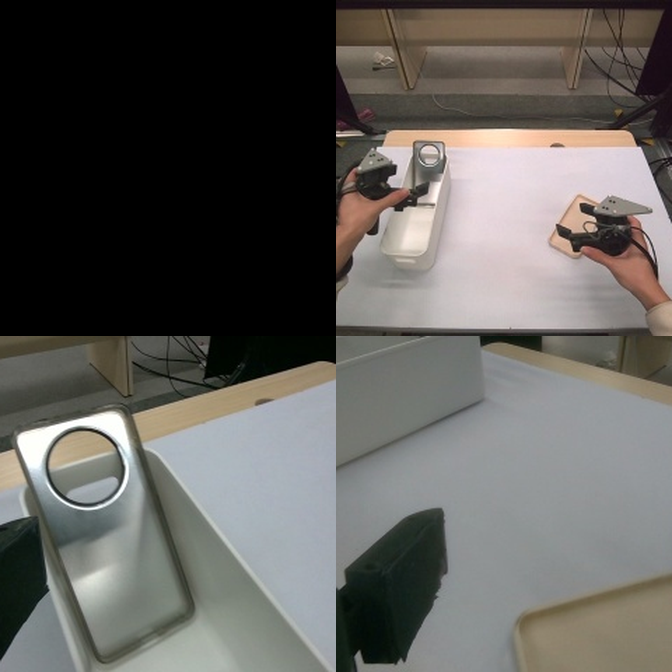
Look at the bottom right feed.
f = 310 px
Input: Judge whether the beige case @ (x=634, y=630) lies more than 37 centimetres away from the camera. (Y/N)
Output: N.
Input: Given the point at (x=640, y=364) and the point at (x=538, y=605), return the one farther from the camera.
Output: The point at (x=640, y=364).
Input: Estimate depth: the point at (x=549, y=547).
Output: Around 22.8 centimetres.
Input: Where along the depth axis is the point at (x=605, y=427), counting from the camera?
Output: Around 33.2 centimetres.
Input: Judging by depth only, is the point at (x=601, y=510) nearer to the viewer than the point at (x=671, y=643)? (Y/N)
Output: N.
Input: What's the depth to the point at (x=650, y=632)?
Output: Around 17.2 centimetres.
